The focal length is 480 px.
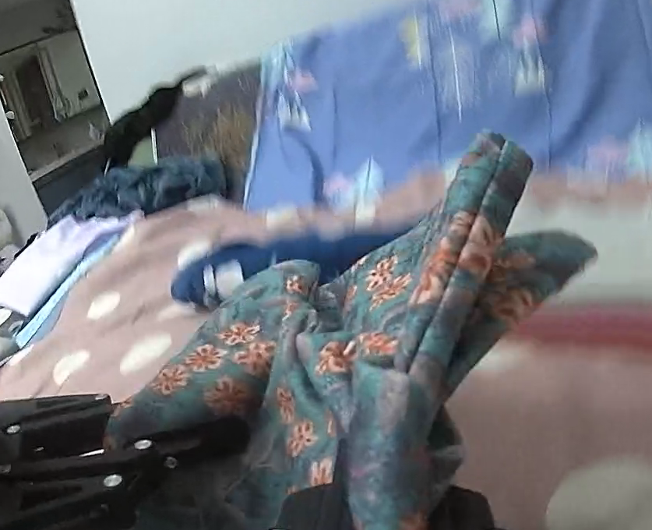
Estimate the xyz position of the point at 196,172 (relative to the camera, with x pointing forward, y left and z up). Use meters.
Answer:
(1.300, 0.364, 0.264)

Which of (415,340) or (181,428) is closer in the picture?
(415,340)

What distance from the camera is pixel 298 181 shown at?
1.136m

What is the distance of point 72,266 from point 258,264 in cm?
60.8

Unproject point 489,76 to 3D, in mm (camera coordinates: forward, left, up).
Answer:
(945, -341, 419)

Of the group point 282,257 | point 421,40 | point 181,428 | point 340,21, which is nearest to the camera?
point 181,428

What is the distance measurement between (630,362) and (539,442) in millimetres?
99

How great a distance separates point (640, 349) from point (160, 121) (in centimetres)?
155.6

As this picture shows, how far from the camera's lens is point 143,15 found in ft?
5.295

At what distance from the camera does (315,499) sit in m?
0.093

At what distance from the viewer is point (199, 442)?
164 mm

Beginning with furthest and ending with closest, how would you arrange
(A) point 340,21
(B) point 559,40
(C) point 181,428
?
(A) point 340,21 → (B) point 559,40 → (C) point 181,428

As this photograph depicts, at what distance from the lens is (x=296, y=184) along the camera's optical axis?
113.4 centimetres

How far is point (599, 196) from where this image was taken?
56.9cm

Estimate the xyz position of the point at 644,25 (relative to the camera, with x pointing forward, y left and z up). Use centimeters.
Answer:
(74.9, -63.8, 53.4)

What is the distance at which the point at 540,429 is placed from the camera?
25.0 centimetres

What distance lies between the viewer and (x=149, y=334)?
1.978 ft

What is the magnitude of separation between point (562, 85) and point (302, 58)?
0.680 m

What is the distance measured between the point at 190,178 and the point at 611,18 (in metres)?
1.124

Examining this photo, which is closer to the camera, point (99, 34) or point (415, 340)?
point (415, 340)

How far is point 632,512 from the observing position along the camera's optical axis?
176mm

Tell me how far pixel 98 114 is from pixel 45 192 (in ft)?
4.172

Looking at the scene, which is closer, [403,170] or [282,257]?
[282,257]
